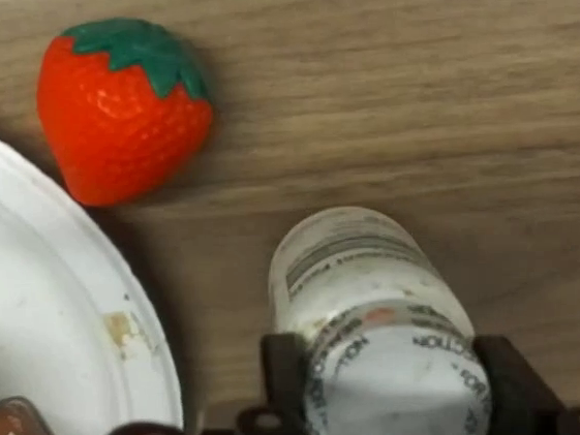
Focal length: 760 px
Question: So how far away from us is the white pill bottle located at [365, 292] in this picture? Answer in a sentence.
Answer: From the viewpoint of this photo, the white pill bottle located at [365, 292] is 0.165 m away.

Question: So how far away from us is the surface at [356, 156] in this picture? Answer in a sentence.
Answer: From the viewpoint of this photo, the surface at [356, 156] is 0.229 m away.

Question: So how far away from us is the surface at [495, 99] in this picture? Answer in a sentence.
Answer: From the viewpoint of this photo, the surface at [495, 99] is 0.224 m away.

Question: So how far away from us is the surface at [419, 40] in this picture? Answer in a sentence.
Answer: From the viewpoint of this photo, the surface at [419, 40] is 0.220 m away.

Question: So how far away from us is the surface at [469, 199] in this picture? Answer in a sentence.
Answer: From the viewpoint of this photo, the surface at [469, 199] is 0.233 m away.

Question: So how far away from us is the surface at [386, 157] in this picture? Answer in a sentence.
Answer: From the viewpoint of this photo, the surface at [386, 157] is 0.229 m away.

